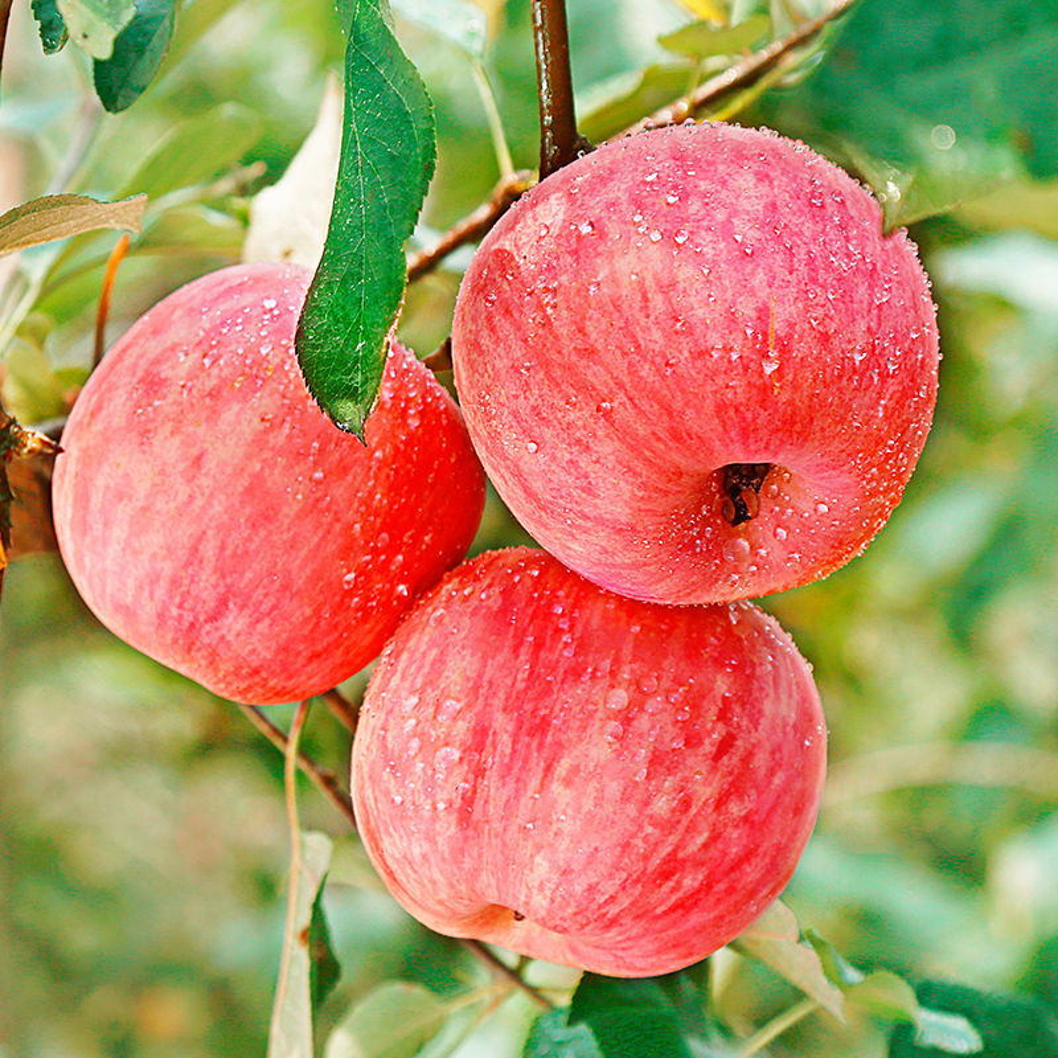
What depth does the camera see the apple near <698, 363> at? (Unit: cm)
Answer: It's roughly 30.0 cm from the lens.
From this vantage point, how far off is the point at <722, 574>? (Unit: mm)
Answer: Maybe 328 mm.
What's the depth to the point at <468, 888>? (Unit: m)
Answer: Close to 0.341 m.
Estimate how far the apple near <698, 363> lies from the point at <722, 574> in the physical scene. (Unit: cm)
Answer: I'd say 4.6 cm.
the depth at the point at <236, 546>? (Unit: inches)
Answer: Roughly 13.4 in.
